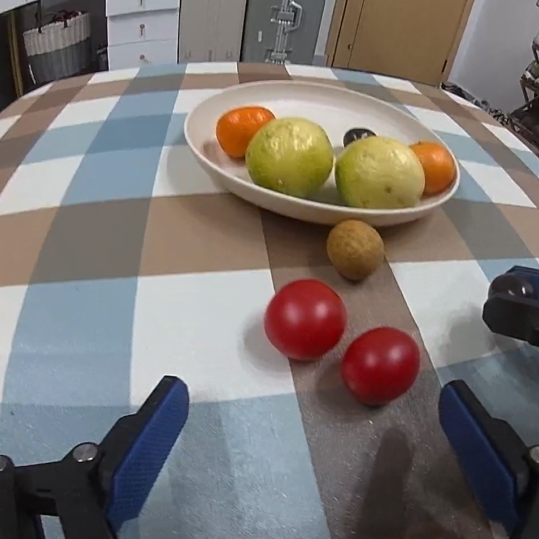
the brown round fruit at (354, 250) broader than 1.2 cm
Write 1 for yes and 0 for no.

1

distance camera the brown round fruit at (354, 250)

15.9 cm

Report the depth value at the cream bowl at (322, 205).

16.5 cm

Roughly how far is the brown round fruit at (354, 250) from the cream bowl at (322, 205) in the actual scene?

2.7 cm

